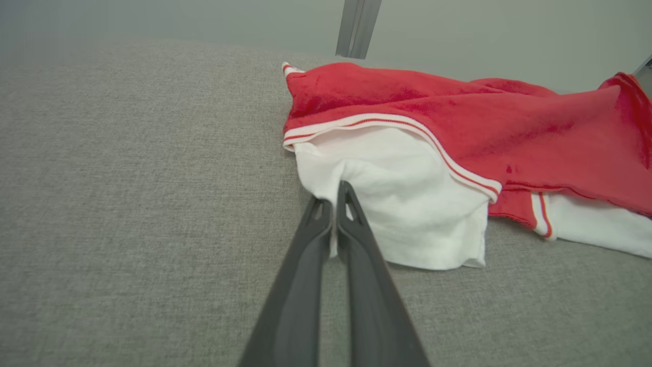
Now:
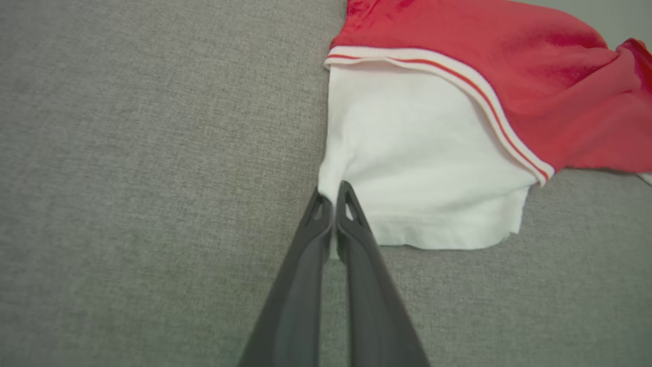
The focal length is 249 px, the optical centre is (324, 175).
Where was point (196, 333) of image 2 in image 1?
out of view
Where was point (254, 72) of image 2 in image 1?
[149, 302]
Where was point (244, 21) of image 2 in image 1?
[140, 220]
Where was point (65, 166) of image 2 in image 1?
out of view
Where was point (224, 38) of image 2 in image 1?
[112, 257]
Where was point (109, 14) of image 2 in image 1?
out of view
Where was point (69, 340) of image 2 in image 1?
out of view
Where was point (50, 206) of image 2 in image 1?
out of view
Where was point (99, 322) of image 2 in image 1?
out of view
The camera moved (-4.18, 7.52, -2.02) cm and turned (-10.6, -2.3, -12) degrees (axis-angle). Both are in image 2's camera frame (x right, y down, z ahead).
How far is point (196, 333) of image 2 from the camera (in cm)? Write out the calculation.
In image 1: out of view, so can't triangulate
Depth ≈ 9.0 cm
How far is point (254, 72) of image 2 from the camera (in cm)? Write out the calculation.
In image 1: (149, 302)
Lens distortion: small
Without the rotation = (149, 302) rotated by (10.6, 2.3, 12) degrees = (157, 212)
Shift in y = 212 − 72 = 140 px
Pixels from centre = 212 − 175 = 37 px
Depth = (focal length × move down − pixels from centre × move ahead) ÷ shift = (249 × 7.52 − 37 × (-2.02)) ÷ 140 = (1872.48 − (-74.74)) ÷ 140 = 1947.22 ÷ 140 = 13.9 cm
